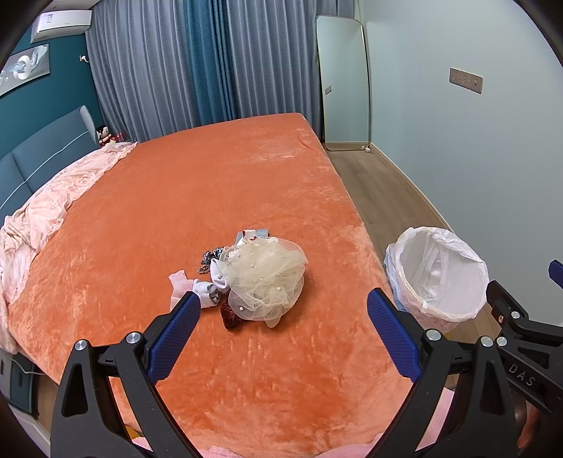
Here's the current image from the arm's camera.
Say whether the surface at (x=400, y=305) sits closer to the lens than the surface at (x=383, y=80) does.
Yes
Say whether the surface at (x=448, y=220) sits closer to the lens than the surface at (x=259, y=175) does.
No
Say whether the surface at (x=380, y=122) sits closer to the lens than the surface at (x=119, y=268) does.
No
I'd like the distance from the camera to the surface at (x=354, y=174). Answer in meters. No need to be exact. Tell me briefly.
That's 1.66 m.
How far is the surface at (x=400, y=305) away from the surface at (x=119, y=268) (meters)? No need to be exact. Tell me briefly.
About 0.69 m apart.
